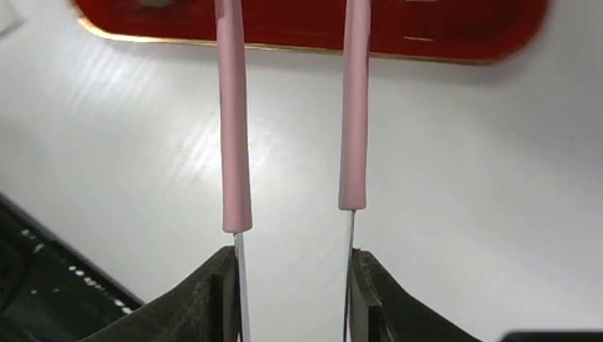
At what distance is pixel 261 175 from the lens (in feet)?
1.015

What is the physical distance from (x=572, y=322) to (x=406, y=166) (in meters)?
0.131

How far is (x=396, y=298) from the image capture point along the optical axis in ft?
0.330

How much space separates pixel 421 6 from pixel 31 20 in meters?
0.218

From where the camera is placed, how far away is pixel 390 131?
289mm

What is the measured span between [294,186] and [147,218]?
9.5 cm

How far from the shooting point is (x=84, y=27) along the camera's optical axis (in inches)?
12.09

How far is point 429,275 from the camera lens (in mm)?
305

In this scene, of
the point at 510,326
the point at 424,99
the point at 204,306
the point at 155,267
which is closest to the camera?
the point at 204,306

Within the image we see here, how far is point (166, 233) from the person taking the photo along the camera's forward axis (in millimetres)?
331

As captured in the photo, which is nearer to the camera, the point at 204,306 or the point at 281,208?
the point at 204,306

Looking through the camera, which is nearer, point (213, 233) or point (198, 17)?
point (198, 17)

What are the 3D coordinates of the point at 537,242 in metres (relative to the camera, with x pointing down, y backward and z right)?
(0.039, -0.288, 0.130)

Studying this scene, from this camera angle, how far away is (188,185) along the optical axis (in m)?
0.319

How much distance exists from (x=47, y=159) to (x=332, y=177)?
176 mm

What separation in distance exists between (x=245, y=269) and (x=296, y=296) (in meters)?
0.035

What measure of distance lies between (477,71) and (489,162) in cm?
4.9

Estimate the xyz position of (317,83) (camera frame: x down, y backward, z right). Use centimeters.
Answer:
(-4.6, -29.0, 0.9)

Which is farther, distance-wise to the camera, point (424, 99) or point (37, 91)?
point (37, 91)

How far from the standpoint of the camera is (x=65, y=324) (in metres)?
0.357

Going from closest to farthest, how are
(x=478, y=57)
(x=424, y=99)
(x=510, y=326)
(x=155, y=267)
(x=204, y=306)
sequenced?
(x=204, y=306), (x=478, y=57), (x=424, y=99), (x=510, y=326), (x=155, y=267)

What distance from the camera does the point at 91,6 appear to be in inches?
11.43

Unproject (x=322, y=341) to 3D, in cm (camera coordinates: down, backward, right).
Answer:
(10.6, -32.9, 1.3)
